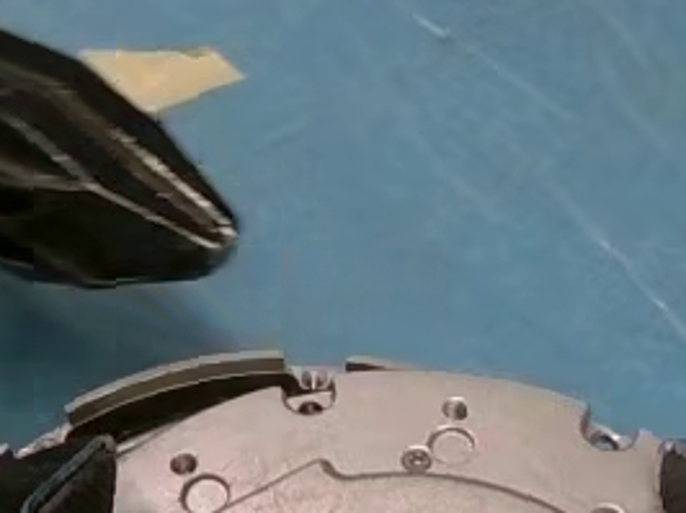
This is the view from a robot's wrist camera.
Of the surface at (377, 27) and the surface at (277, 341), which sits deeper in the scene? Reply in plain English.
Out of the surface at (377, 27) and the surface at (277, 341), the one further from the camera is the surface at (377, 27).
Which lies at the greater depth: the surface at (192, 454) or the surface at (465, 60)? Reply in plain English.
Between the surface at (192, 454) and the surface at (465, 60), the one lying at greater depth is the surface at (465, 60).
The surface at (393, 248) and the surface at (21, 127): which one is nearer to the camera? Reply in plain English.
In this photo, of the surface at (393, 248) and the surface at (21, 127), the one closer to the camera is the surface at (21, 127).
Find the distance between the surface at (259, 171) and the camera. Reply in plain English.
Looking through the camera, the surface at (259, 171) is about 20.2 centimetres away.
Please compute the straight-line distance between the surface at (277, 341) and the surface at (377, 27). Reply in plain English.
The surface at (277, 341) and the surface at (377, 27) are 9.2 centimetres apart.
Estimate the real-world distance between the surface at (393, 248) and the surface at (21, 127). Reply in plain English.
The estimated distance from the surface at (21, 127) to the surface at (393, 248) is 8.3 centimetres.
